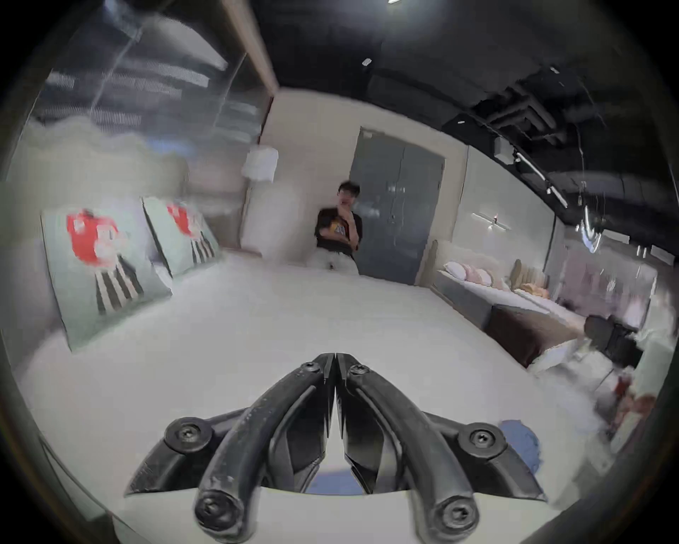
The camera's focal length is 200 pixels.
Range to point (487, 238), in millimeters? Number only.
3052
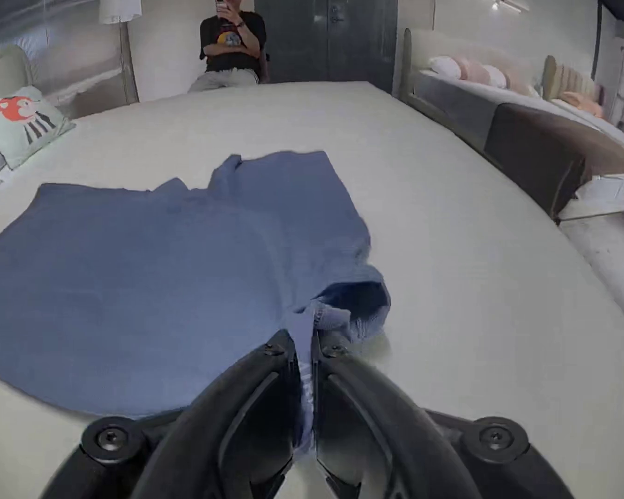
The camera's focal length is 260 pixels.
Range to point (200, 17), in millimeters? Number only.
1647
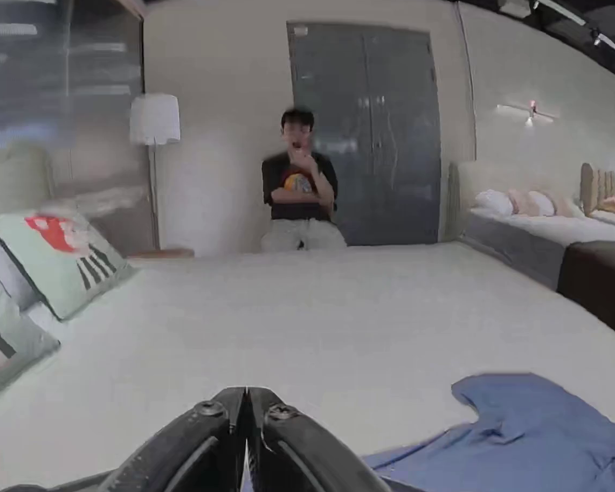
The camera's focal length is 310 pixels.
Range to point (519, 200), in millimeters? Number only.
2428
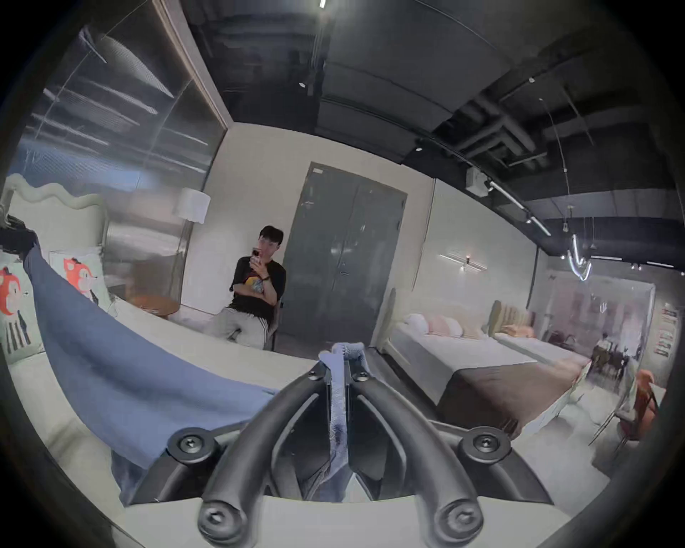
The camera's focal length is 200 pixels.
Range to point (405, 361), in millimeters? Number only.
2053
